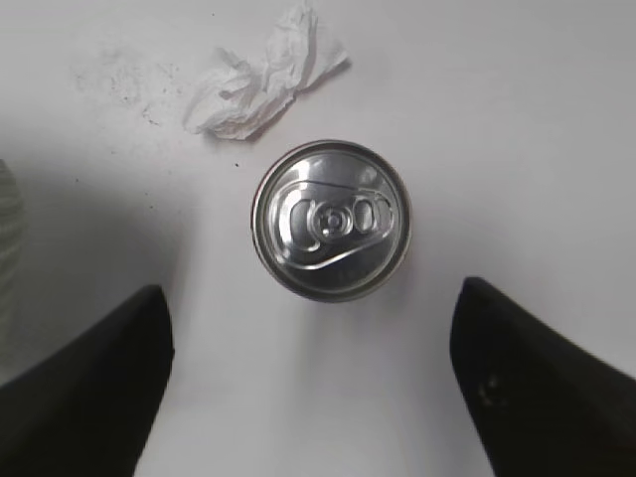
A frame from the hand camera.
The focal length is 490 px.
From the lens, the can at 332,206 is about 16 centimeters away.
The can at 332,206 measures 5 centimeters across.
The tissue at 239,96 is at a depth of 27 centimeters.
